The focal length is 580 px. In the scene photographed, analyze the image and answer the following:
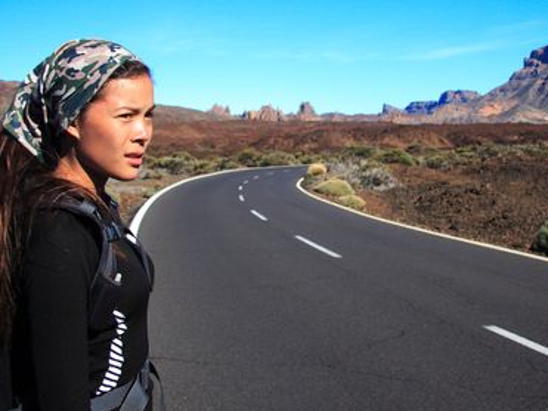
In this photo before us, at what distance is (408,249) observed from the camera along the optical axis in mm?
10799

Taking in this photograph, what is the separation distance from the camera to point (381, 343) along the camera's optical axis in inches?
213

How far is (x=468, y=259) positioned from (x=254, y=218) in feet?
22.9

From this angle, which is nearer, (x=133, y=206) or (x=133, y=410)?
(x=133, y=410)

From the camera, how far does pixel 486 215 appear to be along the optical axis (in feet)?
57.3

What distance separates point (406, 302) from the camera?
6.87 metres

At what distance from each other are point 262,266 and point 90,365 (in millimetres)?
7552

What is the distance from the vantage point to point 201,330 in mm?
6026

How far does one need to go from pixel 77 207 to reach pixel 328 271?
7.43 meters

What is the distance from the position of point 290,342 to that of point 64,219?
14.1 ft

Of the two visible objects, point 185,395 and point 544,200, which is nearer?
point 185,395

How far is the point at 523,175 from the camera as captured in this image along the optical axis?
2689cm

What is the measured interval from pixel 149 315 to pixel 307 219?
350 inches

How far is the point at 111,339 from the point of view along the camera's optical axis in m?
1.65

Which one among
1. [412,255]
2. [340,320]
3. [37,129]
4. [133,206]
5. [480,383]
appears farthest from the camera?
[133,206]

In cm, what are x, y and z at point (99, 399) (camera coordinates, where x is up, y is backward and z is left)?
(-53, -165, 47)

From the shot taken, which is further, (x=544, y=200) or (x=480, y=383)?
(x=544, y=200)

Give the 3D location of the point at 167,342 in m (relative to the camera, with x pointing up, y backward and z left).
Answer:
(-1.30, -5.69, 1.00)

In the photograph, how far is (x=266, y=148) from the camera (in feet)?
260

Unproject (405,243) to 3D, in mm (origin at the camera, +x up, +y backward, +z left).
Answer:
(-759, -11526, -2642)

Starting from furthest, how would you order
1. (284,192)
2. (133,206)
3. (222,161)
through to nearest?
(222,161) > (284,192) > (133,206)

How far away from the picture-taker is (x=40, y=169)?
165cm

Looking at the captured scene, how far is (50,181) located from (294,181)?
29070 mm
